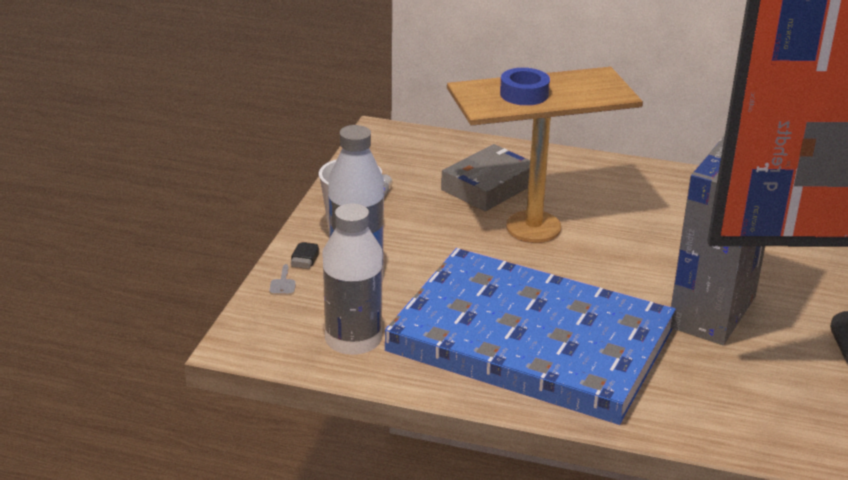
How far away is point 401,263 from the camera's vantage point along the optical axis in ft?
4.416

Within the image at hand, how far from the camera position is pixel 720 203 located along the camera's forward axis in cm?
110.1

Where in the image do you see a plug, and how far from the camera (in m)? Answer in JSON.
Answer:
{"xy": [304, 255], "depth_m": 1.334}

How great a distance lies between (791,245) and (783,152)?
0.096 metres

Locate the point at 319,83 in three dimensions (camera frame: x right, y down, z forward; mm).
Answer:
(-265, -396, 3250)

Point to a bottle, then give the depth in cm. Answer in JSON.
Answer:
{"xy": [352, 283], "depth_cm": 116.9}

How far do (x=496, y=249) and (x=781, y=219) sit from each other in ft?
1.151

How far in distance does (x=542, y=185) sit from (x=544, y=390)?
0.291 meters

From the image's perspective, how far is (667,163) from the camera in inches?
60.64

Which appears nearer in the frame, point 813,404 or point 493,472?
point 813,404

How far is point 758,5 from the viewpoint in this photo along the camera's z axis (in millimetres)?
1004

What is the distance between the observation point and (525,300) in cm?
124.9

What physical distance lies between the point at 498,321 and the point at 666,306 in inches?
6.57

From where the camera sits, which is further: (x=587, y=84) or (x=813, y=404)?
(x=587, y=84)

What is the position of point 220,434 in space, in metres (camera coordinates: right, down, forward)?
(-0.336, 0.321, 2.120)

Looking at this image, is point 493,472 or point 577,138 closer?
point 577,138

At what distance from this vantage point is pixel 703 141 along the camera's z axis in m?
1.705

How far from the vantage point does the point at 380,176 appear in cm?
125.1

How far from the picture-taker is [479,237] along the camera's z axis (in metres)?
1.392
